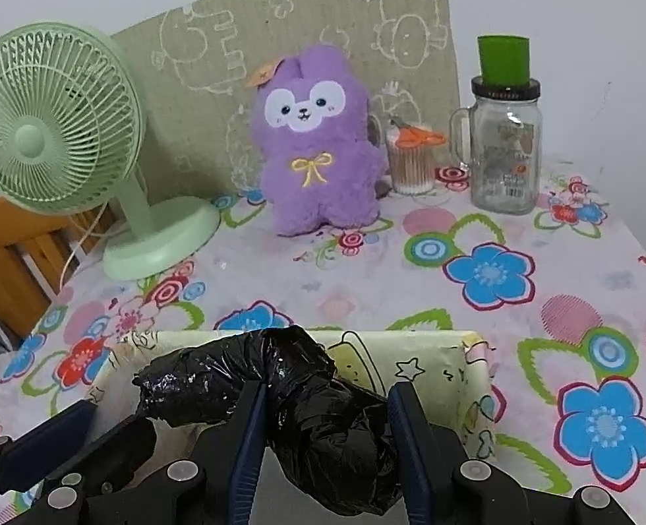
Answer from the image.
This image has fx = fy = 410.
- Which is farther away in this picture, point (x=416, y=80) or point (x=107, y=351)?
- Point (x=416, y=80)
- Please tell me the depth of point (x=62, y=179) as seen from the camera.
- 332 mm
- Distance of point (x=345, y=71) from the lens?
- 426 mm
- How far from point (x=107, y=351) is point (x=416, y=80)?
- 468 mm
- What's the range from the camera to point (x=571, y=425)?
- 205 mm
